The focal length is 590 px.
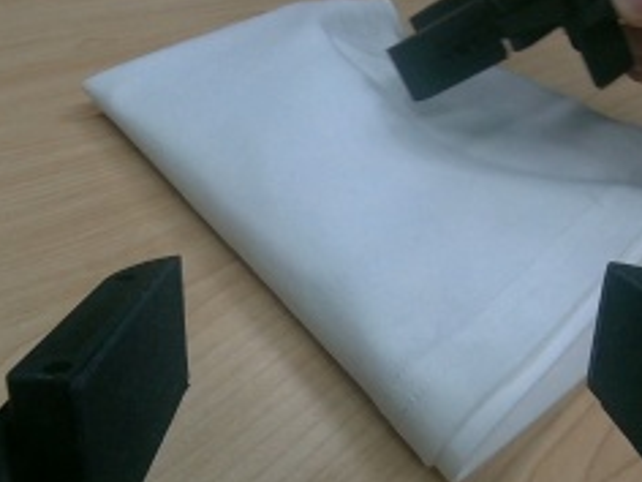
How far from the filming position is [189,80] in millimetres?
230

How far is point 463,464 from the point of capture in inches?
5.60

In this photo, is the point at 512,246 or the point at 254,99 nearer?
the point at 512,246

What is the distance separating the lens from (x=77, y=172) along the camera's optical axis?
0.727 feet

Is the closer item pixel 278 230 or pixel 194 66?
pixel 278 230

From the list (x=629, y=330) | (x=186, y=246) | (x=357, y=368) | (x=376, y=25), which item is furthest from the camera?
(x=376, y=25)

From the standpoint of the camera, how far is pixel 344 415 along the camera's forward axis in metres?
0.164

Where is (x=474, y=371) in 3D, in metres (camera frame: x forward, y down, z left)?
(0.152, 0.034, -0.040)

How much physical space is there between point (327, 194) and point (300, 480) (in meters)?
0.085

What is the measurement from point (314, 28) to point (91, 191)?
0.111 m

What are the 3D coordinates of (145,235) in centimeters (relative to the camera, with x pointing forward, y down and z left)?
(20.3, -0.2, 6.0)

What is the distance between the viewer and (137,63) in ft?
0.792

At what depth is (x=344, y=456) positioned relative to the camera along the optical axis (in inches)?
6.11

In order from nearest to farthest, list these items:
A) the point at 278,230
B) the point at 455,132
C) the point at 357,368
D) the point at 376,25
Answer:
1. the point at 357,368
2. the point at 278,230
3. the point at 455,132
4. the point at 376,25

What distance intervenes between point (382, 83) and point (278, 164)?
0.072 m

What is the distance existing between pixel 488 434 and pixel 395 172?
0.306 feet

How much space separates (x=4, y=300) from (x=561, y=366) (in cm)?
16.6

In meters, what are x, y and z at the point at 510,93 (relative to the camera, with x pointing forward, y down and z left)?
(0.250, -0.062, -0.080)

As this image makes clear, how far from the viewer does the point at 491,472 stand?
15.7cm

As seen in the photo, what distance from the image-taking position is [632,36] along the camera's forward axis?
0.216 m

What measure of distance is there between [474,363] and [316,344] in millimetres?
49

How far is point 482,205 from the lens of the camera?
19.8 centimetres

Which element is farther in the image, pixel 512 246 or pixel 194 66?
pixel 194 66
